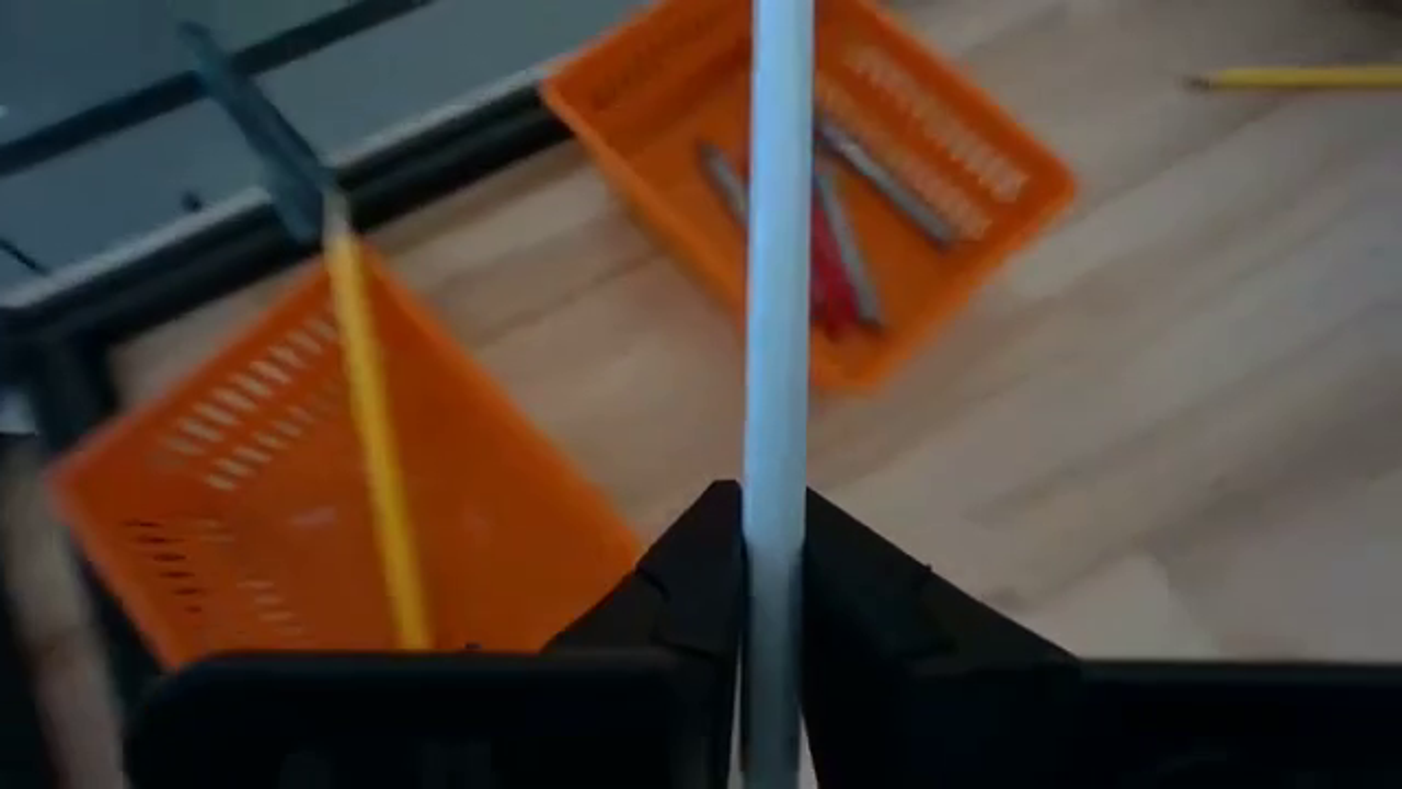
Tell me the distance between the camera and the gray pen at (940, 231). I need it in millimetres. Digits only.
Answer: 280
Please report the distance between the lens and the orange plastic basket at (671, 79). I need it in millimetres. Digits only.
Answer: 276
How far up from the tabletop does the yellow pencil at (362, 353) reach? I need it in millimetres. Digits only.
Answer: 64
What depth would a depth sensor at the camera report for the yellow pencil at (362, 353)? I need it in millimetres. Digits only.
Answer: 217
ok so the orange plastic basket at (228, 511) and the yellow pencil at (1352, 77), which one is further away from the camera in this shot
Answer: yellow pencil
